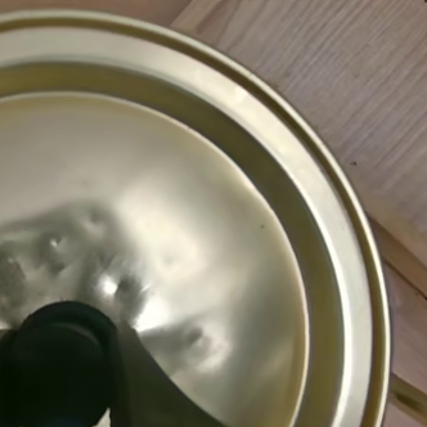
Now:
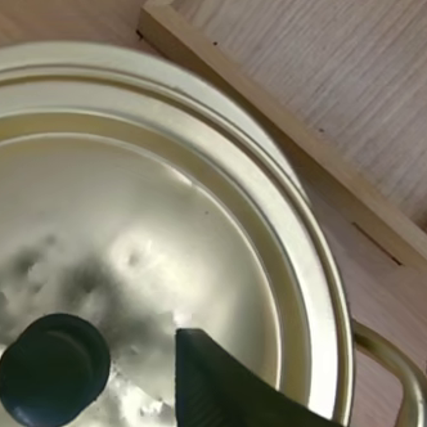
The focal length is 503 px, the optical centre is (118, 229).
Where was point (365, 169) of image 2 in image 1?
[400, 204]
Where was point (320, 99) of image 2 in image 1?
[353, 130]
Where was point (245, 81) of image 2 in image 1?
hidden
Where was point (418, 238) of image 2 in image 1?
out of view
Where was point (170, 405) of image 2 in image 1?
out of view
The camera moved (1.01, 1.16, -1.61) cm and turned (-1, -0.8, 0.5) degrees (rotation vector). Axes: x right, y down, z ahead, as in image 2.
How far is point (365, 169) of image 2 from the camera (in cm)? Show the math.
Match in image 1: (400, 204)
Lens distortion: small
Corrected for the turn = (400, 204) rotated by (1, 0.8, -0.5) degrees = (409, 192)
Parallax in x = 409 - 365 = 44 px
Pixels from centre = 409 - 118 = 291 px
Depth = (focal length × move right - pixels from centre × move ahead) / parallax = (503 × 1.01 - 291 × (-1.61)) / 44 = (508.03 - (-468.51)) / 44 = 976.54 / 44 = 22.2 cm
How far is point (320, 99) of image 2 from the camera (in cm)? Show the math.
Match in image 1: (353, 130)
Lens distortion: small
Corrected for the turn = (353, 130) rotated by (1, 0.8, -0.5) degrees = (362, 118)
Parallax in x = 362 - 320 = 42 px
Pixels from centre = 362 - 118 = 244 px
Depth = (focal length × move right - pixels from centre × move ahead) / parallax = (503 × 1.01 - 244 × (-1.61)) / 42 = (508.03 - (-392.84)) / 42 = 900.87 / 42 = 21.4 cm
